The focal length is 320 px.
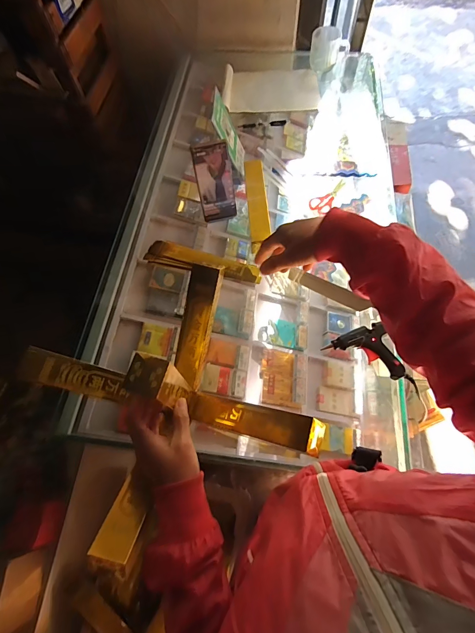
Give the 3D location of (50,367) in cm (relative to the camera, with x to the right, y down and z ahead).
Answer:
(-25.3, 6.9, 43.9)

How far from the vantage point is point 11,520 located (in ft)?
2.277

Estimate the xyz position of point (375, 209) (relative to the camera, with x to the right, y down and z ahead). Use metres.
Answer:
(0.300, -0.232, 0.704)

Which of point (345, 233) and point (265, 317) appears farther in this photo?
point (265, 317)

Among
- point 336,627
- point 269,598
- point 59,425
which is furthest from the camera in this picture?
point 59,425

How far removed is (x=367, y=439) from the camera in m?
0.694

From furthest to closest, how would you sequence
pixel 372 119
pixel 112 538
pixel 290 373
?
pixel 372 119, pixel 290 373, pixel 112 538

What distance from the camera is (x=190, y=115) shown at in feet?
3.033

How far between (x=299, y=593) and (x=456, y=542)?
0.108m

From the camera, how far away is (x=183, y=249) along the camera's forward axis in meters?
0.700

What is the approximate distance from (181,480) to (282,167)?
0.699 metres

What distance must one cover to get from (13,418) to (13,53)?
0.943 m

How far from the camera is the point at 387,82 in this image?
79.09 inches

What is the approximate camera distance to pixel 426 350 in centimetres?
32.2

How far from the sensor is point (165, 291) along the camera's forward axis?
72.4 cm

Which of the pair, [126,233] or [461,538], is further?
[126,233]

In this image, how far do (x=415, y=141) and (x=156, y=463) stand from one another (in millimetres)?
2205

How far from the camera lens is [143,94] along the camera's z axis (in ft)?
3.621

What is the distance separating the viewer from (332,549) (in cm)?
24.3

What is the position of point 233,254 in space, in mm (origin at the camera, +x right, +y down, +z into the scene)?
(-10, -150, 785)

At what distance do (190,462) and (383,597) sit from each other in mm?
236

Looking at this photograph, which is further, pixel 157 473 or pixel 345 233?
pixel 157 473

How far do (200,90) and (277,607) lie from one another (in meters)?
1.206
